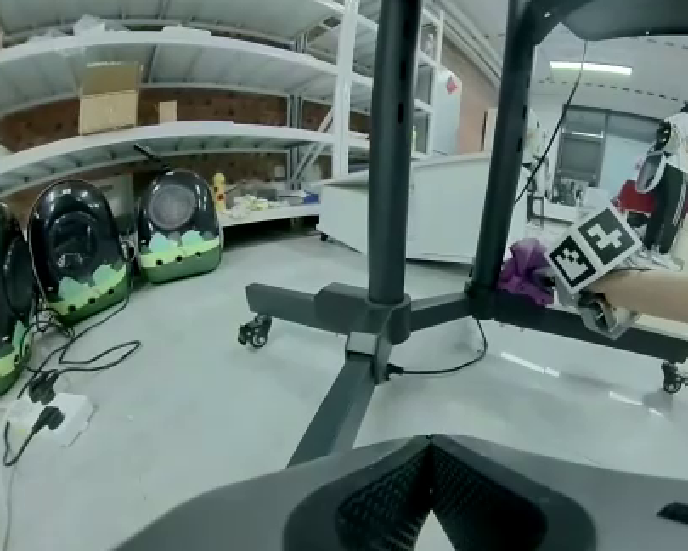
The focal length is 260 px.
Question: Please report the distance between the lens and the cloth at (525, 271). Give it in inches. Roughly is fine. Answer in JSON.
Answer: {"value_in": 14}

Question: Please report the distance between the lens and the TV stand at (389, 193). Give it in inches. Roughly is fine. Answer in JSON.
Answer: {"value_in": 12}

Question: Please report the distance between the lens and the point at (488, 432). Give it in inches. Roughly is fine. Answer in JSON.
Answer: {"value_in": 10}

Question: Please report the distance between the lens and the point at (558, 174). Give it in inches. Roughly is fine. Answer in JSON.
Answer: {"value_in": 158}

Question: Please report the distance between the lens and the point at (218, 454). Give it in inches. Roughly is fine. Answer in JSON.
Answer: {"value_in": 11}

